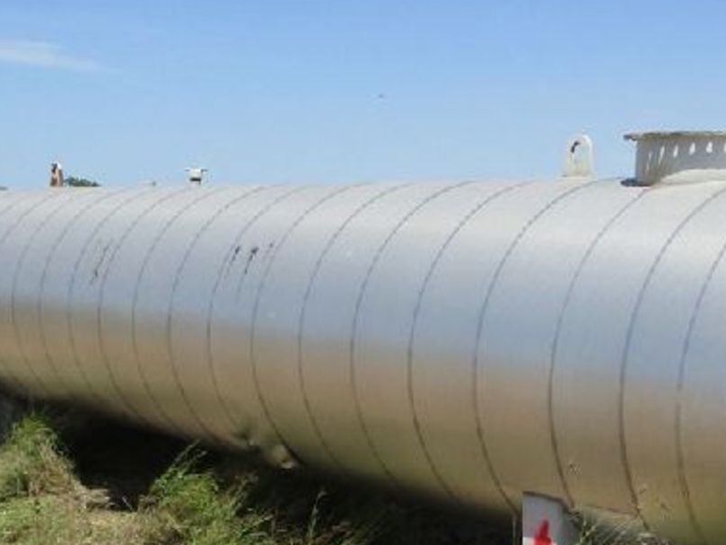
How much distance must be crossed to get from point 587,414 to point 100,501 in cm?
485

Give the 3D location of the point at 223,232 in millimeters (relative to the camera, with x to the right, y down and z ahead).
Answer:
(-763, -211, 8119)

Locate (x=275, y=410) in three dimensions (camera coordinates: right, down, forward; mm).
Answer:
(-447, 704, 7410)

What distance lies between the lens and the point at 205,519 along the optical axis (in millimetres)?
8090

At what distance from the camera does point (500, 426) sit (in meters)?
5.87

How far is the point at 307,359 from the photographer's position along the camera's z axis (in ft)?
22.9

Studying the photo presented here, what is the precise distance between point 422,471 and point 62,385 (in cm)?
392

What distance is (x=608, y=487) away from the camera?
5.49 m

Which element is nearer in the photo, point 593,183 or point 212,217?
point 593,183

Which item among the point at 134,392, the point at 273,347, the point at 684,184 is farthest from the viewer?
the point at 134,392

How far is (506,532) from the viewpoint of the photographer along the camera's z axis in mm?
7139

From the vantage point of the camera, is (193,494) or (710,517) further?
(193,494)

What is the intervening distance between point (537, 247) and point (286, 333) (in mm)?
1656

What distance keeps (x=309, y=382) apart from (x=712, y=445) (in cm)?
251

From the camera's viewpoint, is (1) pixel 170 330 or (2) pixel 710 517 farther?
(1) pixel 170 330

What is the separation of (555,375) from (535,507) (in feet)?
2.12

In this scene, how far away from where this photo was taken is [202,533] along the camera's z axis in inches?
313

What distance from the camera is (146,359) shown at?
843 cm

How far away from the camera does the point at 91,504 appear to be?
9.40 metres

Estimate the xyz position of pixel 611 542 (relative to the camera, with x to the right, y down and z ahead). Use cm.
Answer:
(97, 106, 561)

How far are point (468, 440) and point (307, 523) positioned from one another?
209 cm

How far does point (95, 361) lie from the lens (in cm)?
903

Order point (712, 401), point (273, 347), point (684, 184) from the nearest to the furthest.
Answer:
1. point (712, 401)
2. point (684, 184)
3. point (273, 347)
